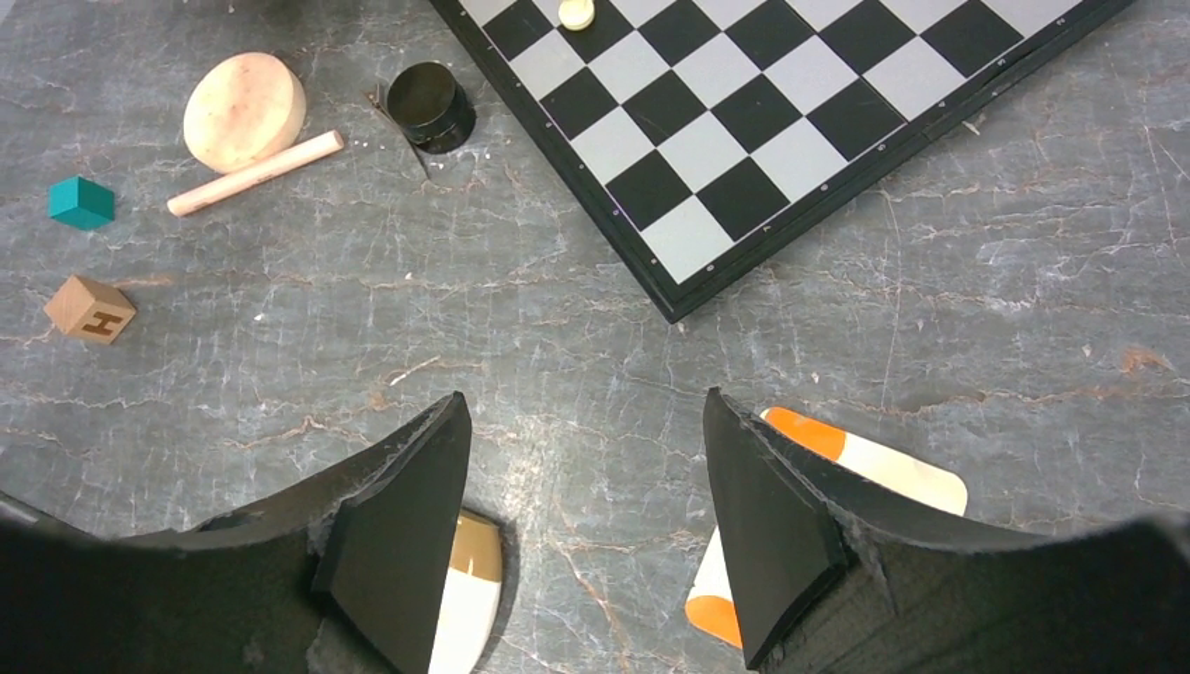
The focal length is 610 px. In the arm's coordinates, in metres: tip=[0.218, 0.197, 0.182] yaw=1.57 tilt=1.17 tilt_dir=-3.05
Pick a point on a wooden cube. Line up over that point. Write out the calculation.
Wooden cube: at (89, 309)
Where the gripper would land: (663, 459)
Gap right in the picture ≈ -0.358 m
Gap up in the picture ≈ 0.096 m
Picture right, in the arm's axes = (cos(yaw), sin(yaw)) = (cos(1.57), sin(1.57)) = (0.001, 1.000)
Picture up, in the arm's axes = (-sin(yaw), cos(yaw)) = (-1.000, 0.001)
Move = gap right × picture right + gap up × picture up = -0.358 × (0.001, 1.000) + 0.096 × (-1.000, 0.001) = (-0.096, -0.358) m
Target = tip + move = (0.218, 0.197) + (-0.096, -0.358) = (0.122, -0.161) m
Length of the move = √((-0.096)² + (-0.358)²) = 0.371 m
Lined up to begin with (within 0.02 m)? 0.371 ≥ 0.02, so no
